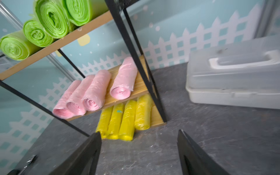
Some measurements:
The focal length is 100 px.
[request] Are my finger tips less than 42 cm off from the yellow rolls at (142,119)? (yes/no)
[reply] Yes
